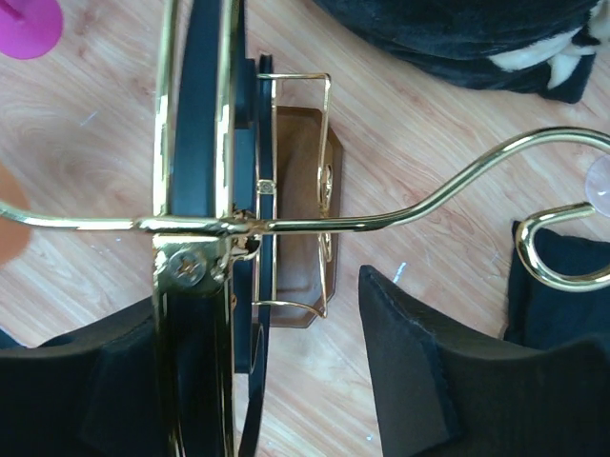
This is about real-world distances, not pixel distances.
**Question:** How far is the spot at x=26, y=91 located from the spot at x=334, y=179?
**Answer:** roughly 31.5 centimeters

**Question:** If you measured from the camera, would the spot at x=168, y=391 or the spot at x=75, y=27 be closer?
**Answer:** the spot at x=168, y=391

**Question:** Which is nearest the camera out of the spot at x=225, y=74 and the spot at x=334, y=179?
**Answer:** the spot at x=225, y=74

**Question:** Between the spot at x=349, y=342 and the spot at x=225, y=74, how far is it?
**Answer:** roughly 33.4 centimeters

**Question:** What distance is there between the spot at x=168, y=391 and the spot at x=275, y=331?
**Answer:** roughly 29.3 centimeters

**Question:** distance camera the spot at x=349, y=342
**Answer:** roughly 37.5 centimeters

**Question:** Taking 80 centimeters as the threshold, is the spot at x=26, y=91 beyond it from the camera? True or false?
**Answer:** false

